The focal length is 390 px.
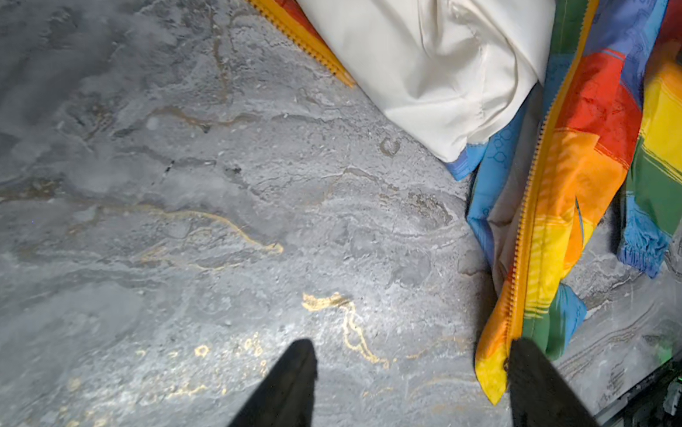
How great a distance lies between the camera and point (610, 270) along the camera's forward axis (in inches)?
14.58

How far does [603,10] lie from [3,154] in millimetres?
324

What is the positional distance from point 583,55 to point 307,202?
0.666 ft

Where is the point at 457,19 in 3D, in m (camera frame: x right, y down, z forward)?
(0.071, -0.112, 0.220)

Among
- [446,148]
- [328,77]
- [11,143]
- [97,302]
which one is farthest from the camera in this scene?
[446,148]

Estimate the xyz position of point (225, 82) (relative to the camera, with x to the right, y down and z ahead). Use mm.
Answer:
(-55, -61, 199)

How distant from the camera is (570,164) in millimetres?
228

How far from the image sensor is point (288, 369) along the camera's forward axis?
3.56 inches

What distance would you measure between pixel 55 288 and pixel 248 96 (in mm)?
105

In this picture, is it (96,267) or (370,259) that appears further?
(370,259)

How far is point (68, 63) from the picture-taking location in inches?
6.87

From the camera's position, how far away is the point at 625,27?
212mm

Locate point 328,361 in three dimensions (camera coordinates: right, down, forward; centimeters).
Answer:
(-0.4, 7.6, 24.5)

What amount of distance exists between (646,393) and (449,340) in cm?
31.3

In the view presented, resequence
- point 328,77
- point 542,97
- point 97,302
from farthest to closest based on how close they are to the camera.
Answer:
point 542,97
point 328,77
point 97,302

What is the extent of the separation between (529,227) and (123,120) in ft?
0.750

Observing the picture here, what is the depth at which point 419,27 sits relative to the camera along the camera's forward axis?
223 mm

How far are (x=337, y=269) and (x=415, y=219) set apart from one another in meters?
0.059

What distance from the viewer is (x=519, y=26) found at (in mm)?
235

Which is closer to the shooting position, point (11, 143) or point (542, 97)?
point (11, 143)

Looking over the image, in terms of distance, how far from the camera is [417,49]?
0.728 ft

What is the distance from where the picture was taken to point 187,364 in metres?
0.213

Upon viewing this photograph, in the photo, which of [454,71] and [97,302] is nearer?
[97,302]
